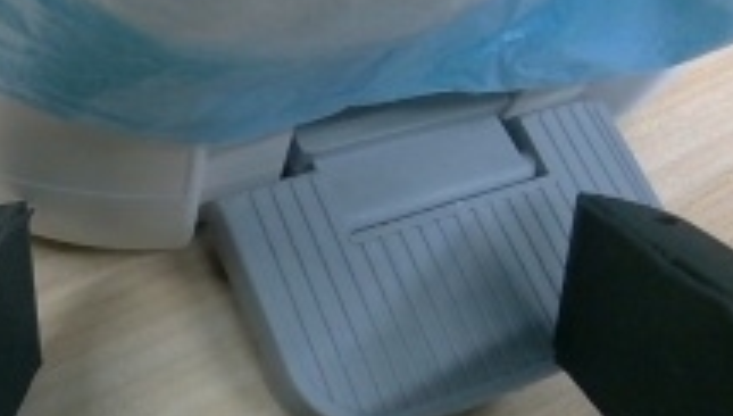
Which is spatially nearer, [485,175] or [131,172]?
[131,172]

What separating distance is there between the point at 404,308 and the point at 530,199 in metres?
0.026

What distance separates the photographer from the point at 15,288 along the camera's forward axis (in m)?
0.078

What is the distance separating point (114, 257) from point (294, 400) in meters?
0.037

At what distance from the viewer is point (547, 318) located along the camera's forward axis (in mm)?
106

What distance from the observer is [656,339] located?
8.0 centimetres

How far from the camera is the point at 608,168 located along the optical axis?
0.118 meters

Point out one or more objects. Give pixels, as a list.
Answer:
- blue inner liner [581,5]

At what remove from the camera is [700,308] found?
0.245 ft

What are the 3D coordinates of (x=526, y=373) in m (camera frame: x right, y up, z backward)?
(0.022, -0.023, -0.110)

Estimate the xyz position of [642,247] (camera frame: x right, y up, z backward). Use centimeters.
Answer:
(2.8, -0.4, -8.3)

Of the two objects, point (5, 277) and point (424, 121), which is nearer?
point (5, 277)

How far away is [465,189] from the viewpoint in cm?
12.0

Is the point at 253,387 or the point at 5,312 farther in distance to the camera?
the point at 253,387

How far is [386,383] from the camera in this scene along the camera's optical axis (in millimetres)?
104

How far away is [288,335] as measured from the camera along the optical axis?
0.337 feet

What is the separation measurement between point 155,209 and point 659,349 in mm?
64

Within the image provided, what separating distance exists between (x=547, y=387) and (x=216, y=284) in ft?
0.178
